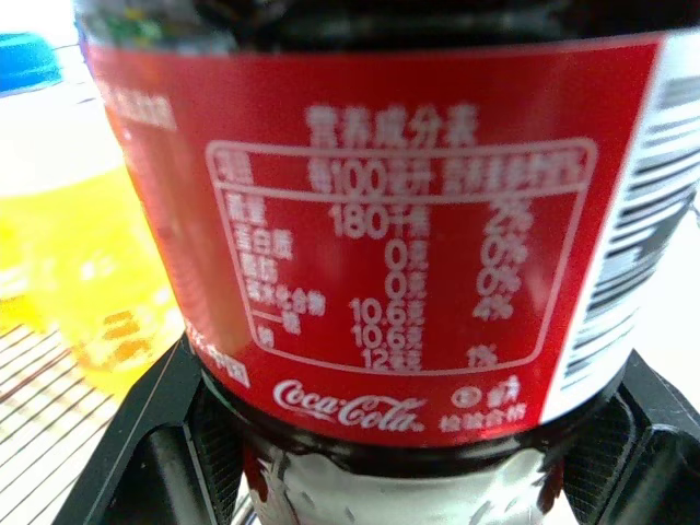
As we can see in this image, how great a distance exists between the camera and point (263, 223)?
4.4 cm

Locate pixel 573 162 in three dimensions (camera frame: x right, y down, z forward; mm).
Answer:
(20, -9, 39)

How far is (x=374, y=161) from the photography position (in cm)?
3.8

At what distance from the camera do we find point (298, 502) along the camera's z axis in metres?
0.061

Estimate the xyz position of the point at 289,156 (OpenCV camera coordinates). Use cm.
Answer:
(-0.5, -1.0, 3.9)

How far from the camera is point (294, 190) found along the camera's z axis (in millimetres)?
41

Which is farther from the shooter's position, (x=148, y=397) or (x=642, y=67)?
(x=148, y=397)

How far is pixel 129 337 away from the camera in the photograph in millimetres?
182

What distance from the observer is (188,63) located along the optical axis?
38mm

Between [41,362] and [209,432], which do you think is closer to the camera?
[209,432]

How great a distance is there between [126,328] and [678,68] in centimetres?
19.2

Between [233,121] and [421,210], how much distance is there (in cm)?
1.9

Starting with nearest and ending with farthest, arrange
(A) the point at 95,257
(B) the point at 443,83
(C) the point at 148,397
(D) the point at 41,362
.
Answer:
1. (B) the point at 443,83
2. (C) the point at 148,397
3. (A) the point at 95,257
4. (D) the point at 41,362

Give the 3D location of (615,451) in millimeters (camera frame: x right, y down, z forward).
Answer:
(38, 27, 61)

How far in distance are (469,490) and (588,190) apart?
0.040 meters

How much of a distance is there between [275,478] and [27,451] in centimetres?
20.7

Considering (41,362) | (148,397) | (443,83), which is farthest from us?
(41,362)

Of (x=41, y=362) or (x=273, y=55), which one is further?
(x=41, y=362)

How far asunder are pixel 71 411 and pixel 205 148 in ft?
0.772

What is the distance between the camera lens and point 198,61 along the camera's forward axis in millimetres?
37

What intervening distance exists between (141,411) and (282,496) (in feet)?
0.076

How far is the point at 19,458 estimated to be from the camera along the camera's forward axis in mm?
198

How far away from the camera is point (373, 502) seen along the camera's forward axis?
0.184 ft
